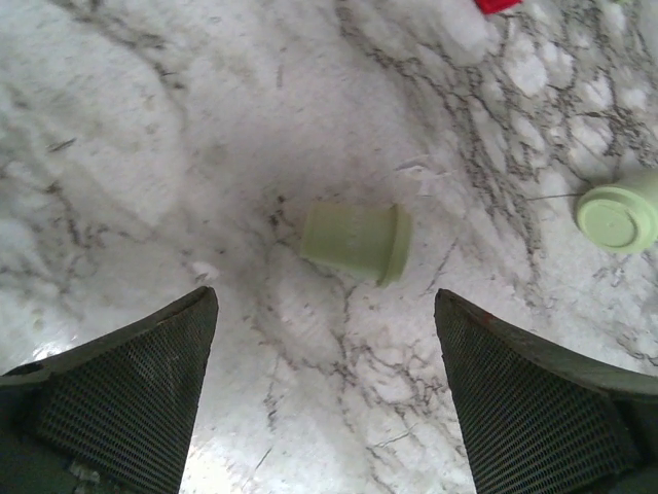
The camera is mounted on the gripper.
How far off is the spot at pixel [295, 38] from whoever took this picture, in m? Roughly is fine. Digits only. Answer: 0.18
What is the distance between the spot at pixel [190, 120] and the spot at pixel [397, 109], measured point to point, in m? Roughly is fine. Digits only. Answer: 0.10
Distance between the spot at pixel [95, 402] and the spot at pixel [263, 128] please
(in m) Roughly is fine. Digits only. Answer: 0.13
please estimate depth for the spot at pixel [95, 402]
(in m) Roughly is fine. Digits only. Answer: 0.08
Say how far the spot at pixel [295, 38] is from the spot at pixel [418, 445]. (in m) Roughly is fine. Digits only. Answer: 0.20
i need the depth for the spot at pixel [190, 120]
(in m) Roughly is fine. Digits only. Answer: 0.17
